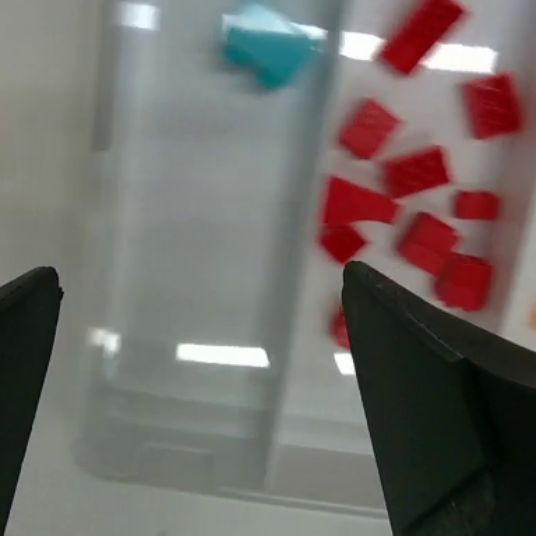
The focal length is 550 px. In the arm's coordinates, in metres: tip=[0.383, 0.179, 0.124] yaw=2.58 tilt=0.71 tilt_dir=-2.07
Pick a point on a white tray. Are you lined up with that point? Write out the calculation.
White tray: pixel (211, 278)
Going straight down, the gripper lands at: (219, 215)
Offset right in the picture: about -0.004 m
Offset up in the picture: about -0.028 m
Picture right, in the arm's axes = (cos(yaw), sin(yaw)) = (cos(2.58), sin(2.58)) = (-0.846, 0.533)
Picture up, in the arm's axes = (-sin(yaw), cos(yaw)) = (-0.533, -0.846)
Move = offset right * picture right + offset up * picture up = -0.004 * (-0.846, 0.533) + (-0.028) * (-0.533, -0.846) = (0.018, 0.022) m
New position = tip + move = (0.383, 0.179) + (0.018, 0.022) = (0.401, 0.201) m
Distance to move = sqrt(0.018^2 + 0.022^2) = 0.028 m
Lined up (within 0.02 m)? 0.028 >= 0.02, so no
